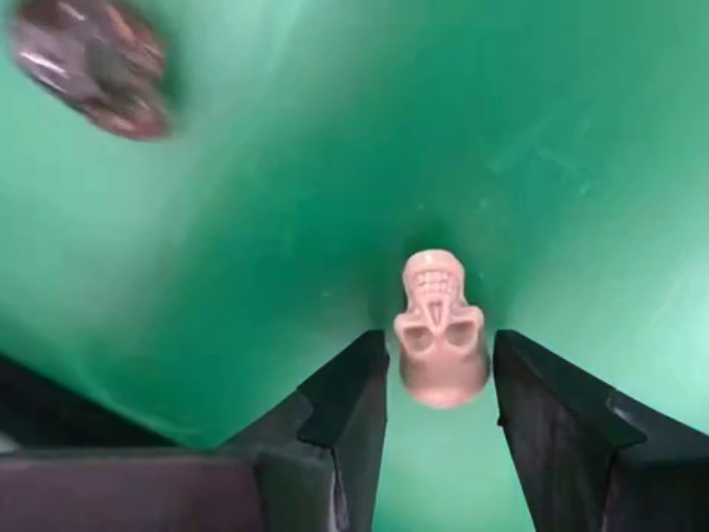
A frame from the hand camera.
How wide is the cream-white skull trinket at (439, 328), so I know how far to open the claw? About 0.8 in, judging by the image.
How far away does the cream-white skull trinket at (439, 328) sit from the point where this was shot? About 3.9 in from the camera.
